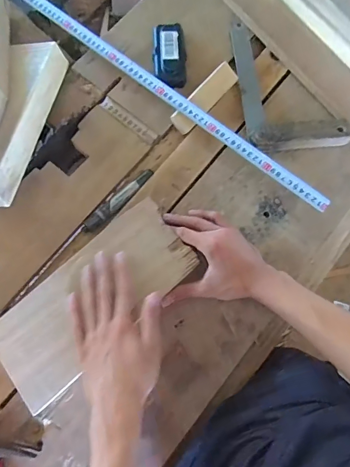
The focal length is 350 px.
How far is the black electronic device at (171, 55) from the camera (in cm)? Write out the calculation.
Edges: (171, 24), (171, 88)
Real size ≈ 10.2 cm
Size in pixels = 88 − 24 = 64 px
Distance from the camera = focal length × real size / size in pixels = 350 × 10.2 / 64 = 55.8 cm
